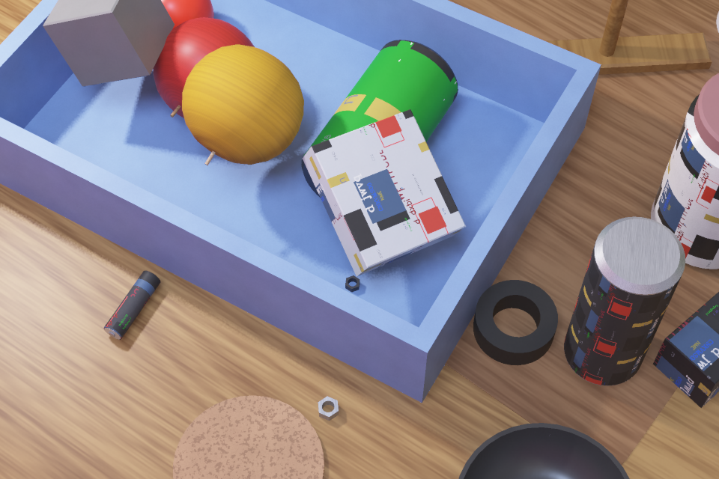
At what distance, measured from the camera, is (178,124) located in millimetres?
919

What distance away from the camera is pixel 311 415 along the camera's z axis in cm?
79.9

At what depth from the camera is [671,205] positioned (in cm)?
82.3

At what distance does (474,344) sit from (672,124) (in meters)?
0.245

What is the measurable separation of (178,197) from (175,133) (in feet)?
0.190

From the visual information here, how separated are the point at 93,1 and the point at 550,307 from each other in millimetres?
376

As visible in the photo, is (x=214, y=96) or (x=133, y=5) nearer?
(x=214, y=96)

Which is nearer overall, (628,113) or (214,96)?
(214,96)

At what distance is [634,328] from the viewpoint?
2.408 ft

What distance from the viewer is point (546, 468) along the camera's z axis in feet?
2.534

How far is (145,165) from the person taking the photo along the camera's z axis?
0.899 m

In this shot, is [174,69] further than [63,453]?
Yes

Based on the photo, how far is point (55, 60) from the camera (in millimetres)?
915

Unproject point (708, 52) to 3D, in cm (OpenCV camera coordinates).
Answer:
(27.1, -14.6, 94.4)

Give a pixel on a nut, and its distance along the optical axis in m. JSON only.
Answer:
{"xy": [328, 402], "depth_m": 0.799}

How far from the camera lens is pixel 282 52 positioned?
956 mm

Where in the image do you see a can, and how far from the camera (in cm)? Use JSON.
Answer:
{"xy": [622, 299], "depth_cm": 70.7}

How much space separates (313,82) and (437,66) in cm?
11.5

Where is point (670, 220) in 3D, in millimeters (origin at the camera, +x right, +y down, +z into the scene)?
(214, -13, 832)
